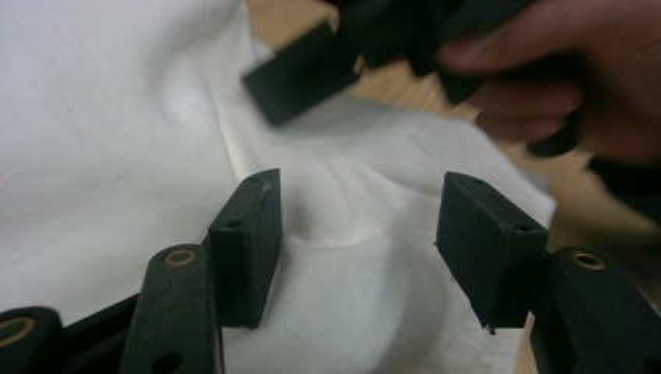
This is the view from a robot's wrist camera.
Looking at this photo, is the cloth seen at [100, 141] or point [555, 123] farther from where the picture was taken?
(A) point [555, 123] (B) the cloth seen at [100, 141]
B
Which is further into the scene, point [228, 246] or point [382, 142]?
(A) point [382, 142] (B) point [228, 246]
A
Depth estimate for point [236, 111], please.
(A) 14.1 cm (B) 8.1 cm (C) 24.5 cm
C
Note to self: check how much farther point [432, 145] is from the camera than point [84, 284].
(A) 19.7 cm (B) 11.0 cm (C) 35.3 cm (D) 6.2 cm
B
